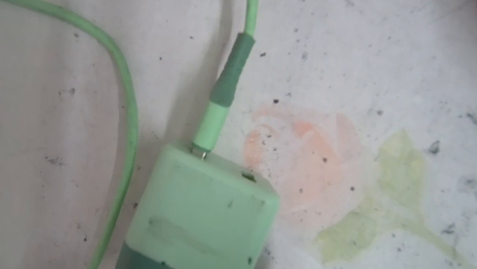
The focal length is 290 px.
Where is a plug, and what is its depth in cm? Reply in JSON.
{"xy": [208, 207], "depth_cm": 8.6}
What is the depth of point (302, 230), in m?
0.111
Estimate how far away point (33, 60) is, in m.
0.110
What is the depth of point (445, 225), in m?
0.107
